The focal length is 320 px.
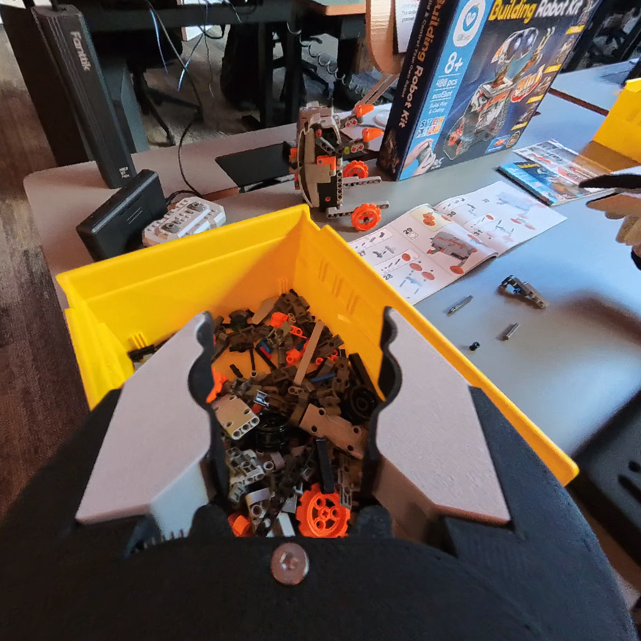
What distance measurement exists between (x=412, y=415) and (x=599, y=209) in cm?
42.4

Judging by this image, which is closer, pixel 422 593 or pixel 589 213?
pixel 422 593

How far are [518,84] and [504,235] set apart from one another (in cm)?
27.1

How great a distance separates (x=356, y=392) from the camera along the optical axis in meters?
0.278

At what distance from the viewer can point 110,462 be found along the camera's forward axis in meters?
0.065

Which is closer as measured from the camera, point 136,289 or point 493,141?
point 136,289

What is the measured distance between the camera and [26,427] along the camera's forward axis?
0.875 m

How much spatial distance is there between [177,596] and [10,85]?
3.541 metres

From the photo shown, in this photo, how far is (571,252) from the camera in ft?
1.624

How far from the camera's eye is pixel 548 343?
14.94 inches

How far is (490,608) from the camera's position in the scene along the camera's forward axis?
0.146 ft

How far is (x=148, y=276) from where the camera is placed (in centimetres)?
25.7

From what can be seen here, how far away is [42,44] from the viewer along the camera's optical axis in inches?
44.31

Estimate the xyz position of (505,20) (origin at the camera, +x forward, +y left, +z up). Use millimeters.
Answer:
(459, -235, 383)

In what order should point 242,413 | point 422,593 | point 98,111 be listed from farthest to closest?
1. point 98,111
2. point 242,413
3. point 422,593

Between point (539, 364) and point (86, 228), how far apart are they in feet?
1.616

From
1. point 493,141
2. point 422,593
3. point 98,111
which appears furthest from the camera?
point 493,141

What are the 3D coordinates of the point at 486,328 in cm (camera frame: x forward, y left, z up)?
(38.2, -18.7, -1.2)

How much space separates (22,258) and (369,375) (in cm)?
165.4

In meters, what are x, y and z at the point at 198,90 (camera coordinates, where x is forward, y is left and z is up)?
(2.511, 0.946, 1.742)

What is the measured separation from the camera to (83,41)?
0.349 meters

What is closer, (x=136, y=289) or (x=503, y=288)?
(x=136, y=289)

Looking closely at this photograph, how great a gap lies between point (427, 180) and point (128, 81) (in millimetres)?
1584
